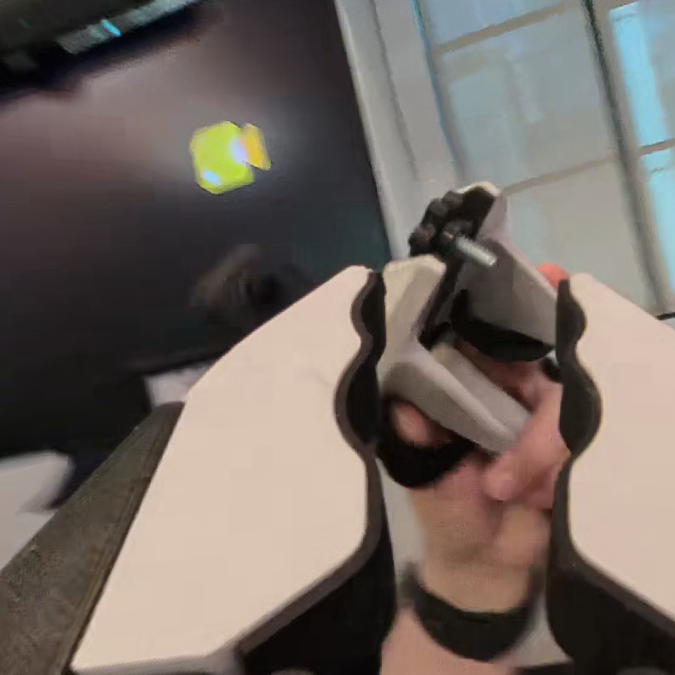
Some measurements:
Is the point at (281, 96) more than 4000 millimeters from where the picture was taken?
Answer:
No.
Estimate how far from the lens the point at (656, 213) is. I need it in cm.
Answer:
264.6 centimeters.
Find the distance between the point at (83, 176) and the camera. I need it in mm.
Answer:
1784 millimeters.
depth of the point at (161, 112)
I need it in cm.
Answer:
168.2 centimeters.
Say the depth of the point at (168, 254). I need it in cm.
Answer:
171.6 centimeters.
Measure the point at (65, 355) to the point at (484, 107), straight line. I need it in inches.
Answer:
77.0 inches.
